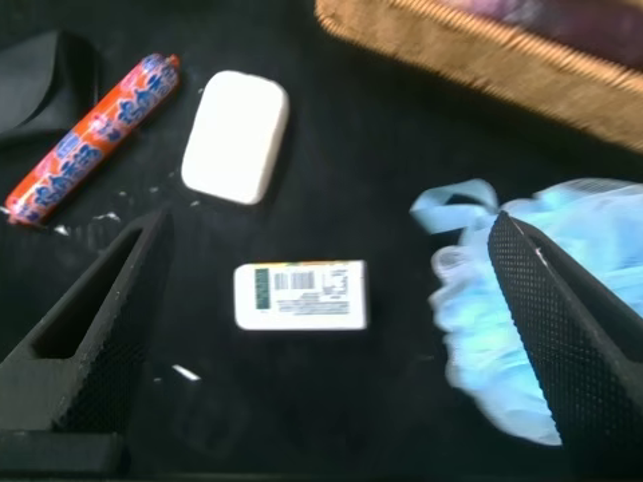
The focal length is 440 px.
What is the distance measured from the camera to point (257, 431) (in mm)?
303

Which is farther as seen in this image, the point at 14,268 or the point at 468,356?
the point at 14,268

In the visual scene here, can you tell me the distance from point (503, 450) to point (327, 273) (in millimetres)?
160

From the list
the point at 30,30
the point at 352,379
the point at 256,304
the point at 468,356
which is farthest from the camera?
the point at 30,30

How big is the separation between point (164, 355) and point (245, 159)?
0.16 m

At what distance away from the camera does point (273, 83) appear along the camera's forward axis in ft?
0.99

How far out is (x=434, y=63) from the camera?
0.950 feet

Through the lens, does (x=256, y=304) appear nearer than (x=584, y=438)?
No

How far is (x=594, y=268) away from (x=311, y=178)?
181mm

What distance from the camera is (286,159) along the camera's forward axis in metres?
0.31

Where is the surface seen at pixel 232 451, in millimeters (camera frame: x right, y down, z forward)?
(-64, 150, 304)

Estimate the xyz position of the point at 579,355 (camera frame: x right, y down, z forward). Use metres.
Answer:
(0.050, 0.022, 0.086)

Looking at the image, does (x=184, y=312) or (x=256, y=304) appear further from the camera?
(x=184, y=312)

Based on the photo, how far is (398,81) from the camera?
0.994ft

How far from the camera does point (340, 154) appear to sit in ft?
1.00

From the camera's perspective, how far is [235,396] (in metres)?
0.31

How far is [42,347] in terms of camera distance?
0.259 feet

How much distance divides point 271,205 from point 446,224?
0.12 m

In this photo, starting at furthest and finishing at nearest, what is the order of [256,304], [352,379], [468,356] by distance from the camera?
1. [352,379]
2. [256,304]
3. [468,356]

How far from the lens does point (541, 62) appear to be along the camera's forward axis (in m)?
0.23

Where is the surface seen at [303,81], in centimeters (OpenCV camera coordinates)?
(-1.3, -11.5, 31.4)

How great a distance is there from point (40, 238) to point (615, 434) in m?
0.38

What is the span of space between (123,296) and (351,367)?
22.5 centimetres
